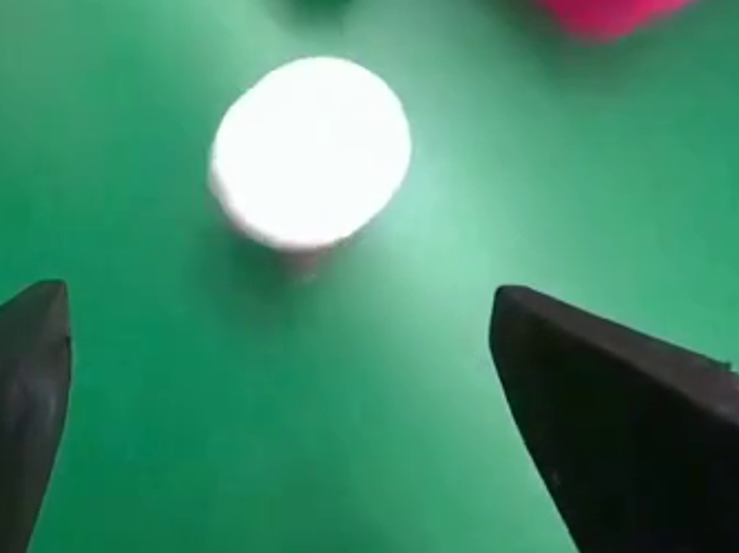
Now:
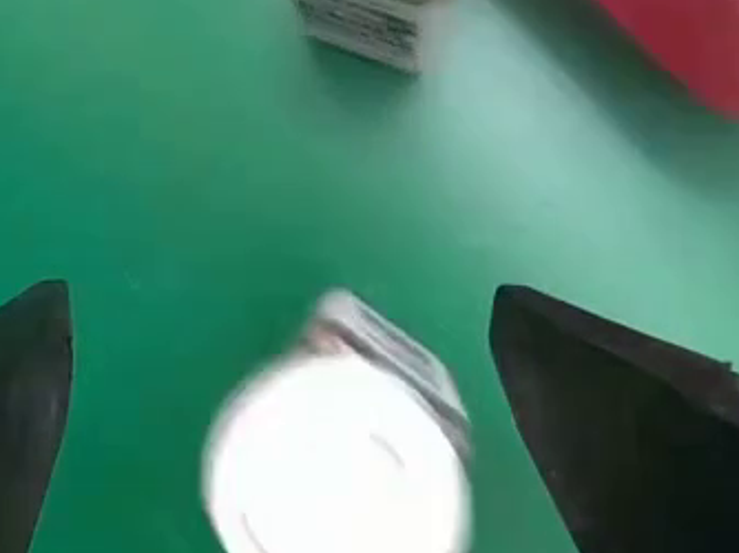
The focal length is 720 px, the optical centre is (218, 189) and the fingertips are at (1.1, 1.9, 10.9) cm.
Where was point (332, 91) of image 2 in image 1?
[296, 1]
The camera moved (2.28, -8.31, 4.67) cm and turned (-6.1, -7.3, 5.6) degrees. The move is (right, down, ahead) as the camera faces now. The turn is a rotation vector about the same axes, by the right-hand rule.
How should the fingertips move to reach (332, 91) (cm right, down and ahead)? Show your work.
Same point in image 1: (296, 1)
Lens distortion: small
Without the rotation = (296, 1) rotated by (6.1, 7.3, -5.6) degrees = (371, -100)
Parallax in y = -100 - 91 = -191 px
Pixels from centre = -100 - 189 = -289 px
Depth = (focal length · move down - pixels from centre · move ahead) / parallax = (720 · (-8.31) - (-289) · 4.67) / (-191) = (-5983.2 - (-1349.63)) / (-191) = -4633.57 / (-191) = 24.3 cm
Right of the camera = (x - centre x) · depth / focal length = (332 - 218) · 24.3 / 720 = 3.8 cm
Down from the camera = (y - centre y) · depth / focal length = (91 - 189) · 24.3 / 720 = -3.3 cm
Offset = (right, down, depth) - fingertips = (3.8, -3.3, 24.3) - (1.1, 1.9, 10.9) = (2.7, -5.2, 13.4) cm
Would the fingertips close on that exact spot? no
